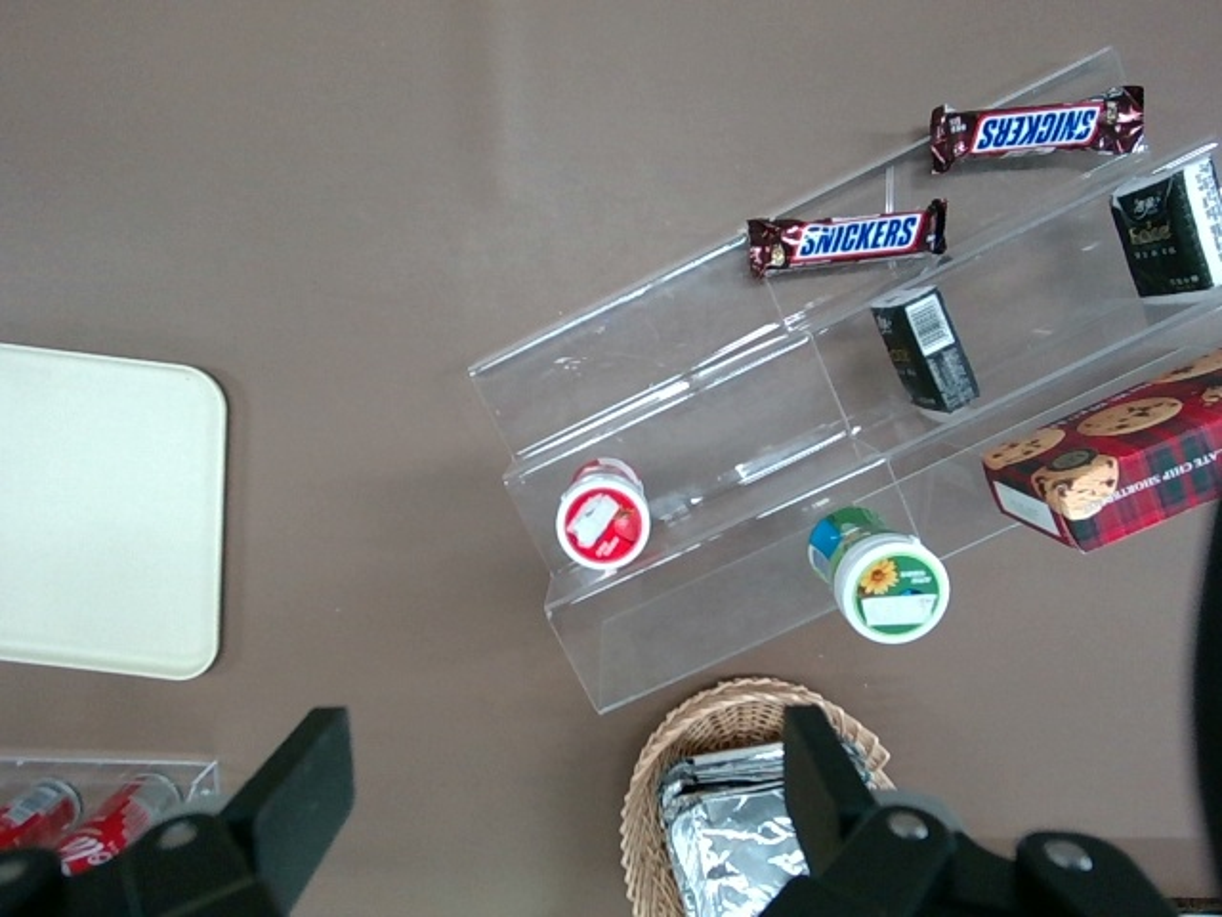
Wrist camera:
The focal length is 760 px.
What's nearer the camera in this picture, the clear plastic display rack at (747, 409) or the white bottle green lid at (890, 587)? The white bottle green lid.
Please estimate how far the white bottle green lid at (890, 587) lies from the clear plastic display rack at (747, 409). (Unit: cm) 24.1 cm.
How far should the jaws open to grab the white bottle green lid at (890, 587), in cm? 5.2 cm.
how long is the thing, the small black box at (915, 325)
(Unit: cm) 7.9 cm.
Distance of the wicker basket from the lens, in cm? 60.1 cm.
